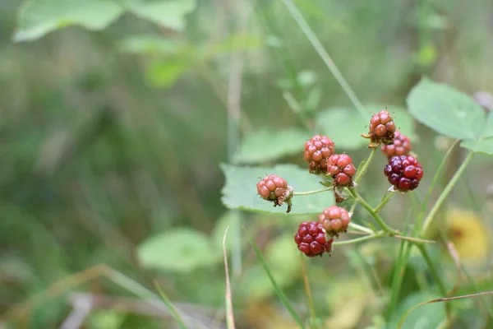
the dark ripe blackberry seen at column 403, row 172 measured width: 13 millimeters
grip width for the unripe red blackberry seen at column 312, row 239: 14 millimeters
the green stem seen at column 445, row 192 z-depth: 265 millimeters
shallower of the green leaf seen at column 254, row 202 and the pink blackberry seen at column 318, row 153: The pink blackberry
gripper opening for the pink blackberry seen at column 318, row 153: 10 millimeters
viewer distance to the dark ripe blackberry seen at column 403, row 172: 236 millimeters
